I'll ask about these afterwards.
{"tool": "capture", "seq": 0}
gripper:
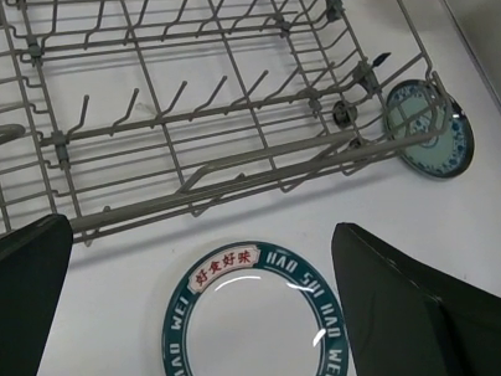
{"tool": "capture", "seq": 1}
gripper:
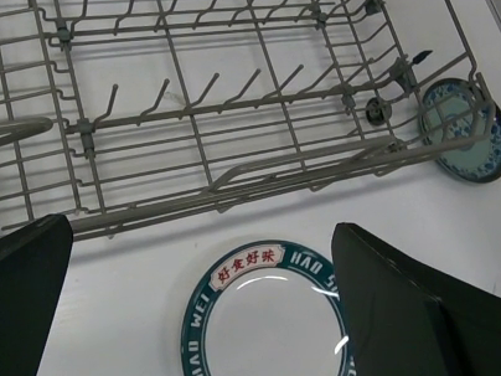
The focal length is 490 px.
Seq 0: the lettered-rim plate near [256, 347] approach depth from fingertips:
95 mm
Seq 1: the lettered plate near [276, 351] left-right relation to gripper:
right
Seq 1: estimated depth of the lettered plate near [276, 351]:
479 mm
